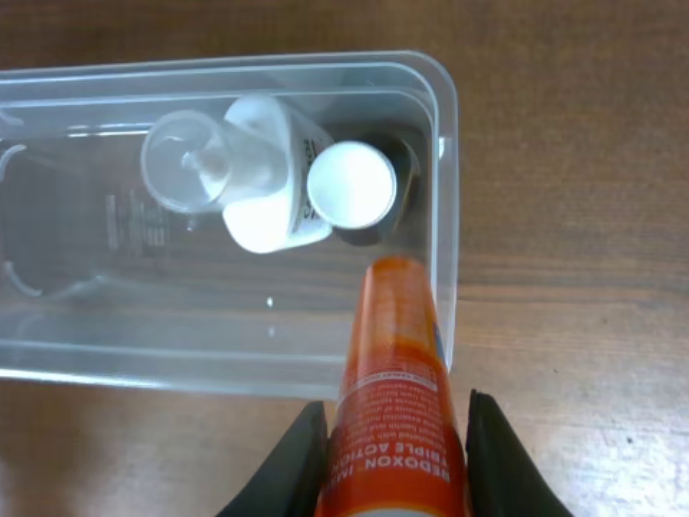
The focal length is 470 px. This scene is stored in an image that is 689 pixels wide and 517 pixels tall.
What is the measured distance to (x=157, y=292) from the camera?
1.028 feet

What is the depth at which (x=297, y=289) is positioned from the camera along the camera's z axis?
0.29 m

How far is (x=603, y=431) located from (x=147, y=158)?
27.5 centimetres

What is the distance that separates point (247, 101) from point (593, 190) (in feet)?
0.61

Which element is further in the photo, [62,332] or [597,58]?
[62,332]

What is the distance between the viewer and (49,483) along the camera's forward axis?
13.87 inches

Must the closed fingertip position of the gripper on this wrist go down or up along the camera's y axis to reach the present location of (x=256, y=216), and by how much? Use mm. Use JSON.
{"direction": "up", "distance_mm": 51}

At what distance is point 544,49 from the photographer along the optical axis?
0.24 meters

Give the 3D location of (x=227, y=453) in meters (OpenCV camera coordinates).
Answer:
(-0.078, 0.131, 0.317)

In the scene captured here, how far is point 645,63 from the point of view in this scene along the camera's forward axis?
23.4 centimetres

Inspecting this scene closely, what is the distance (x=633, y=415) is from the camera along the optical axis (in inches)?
10.14

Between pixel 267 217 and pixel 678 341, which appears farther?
pixel 678 341

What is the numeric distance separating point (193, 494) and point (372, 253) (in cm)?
21.2

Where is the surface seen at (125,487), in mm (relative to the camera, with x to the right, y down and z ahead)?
(-155, 163, 339)

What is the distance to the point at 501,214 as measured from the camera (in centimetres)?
25.9

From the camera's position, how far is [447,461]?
0.246 ft

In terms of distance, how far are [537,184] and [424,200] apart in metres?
0.06

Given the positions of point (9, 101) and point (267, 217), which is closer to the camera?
point (267, 217)

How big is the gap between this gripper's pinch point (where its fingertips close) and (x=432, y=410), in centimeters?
1.6

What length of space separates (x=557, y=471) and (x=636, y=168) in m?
0.18

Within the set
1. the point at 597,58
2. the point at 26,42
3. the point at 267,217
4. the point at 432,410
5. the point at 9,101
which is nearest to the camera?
the point at 432,410

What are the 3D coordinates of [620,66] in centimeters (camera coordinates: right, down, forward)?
(14.7, -10.2, 23.7)

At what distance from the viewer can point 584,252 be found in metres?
0.25

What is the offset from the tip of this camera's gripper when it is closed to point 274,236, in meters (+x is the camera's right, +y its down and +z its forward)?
(-0.033, -0.043, 0.091)

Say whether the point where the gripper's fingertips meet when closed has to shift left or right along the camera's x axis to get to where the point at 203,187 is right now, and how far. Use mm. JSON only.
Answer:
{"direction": "left", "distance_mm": 48}

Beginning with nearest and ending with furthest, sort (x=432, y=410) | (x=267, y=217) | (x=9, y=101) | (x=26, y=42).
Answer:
(x=432, y=410) → (x=267, y=217) → (x=9, y=101) → (x=26, y=42)
